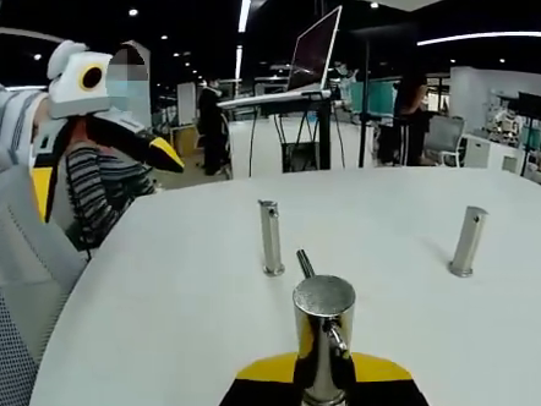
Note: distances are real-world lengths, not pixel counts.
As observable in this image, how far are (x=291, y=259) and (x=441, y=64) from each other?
659.3 cm

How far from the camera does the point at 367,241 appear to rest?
0.260 m

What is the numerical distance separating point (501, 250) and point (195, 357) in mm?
334

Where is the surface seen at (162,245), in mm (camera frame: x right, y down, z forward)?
(-130, 45, 287)

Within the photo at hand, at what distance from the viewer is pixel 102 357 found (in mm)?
133

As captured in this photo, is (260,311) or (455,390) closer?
(455,390)

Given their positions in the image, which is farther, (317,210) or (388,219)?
(317,210)

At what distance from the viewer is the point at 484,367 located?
3.73 inches

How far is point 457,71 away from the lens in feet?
13.899

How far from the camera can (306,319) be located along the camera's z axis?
0.082 meters

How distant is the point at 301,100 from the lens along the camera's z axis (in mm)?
583

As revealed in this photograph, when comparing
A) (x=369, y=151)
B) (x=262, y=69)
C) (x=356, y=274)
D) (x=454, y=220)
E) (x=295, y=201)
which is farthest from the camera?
(x=262, y=69)

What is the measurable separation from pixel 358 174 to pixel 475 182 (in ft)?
1.008

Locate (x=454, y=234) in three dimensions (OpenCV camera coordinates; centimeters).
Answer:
(22.4, 3.2, 25.9)

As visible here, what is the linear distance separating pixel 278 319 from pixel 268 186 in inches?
12.60

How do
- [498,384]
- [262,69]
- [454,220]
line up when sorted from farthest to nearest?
1. [262,69]
2. [454,220]
3. [498,384]

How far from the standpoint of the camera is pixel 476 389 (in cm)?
8.3

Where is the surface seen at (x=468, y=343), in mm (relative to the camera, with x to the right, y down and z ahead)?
(130, 91, 117)

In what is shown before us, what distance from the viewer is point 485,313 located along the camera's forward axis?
13.6cm

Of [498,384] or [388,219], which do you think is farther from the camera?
[388,219]

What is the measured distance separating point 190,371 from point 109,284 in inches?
5.77

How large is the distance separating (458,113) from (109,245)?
20.979 feet

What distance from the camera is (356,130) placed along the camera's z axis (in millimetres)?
1975
